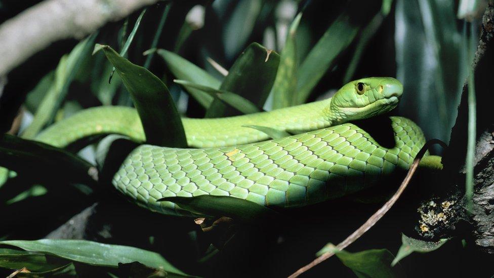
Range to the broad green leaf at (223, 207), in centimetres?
approx. 26.3 centimeters

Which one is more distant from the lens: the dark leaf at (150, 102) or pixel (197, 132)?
pixel (197, 132)

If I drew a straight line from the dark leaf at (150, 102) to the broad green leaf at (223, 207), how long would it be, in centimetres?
approx. 8.3 centimeters

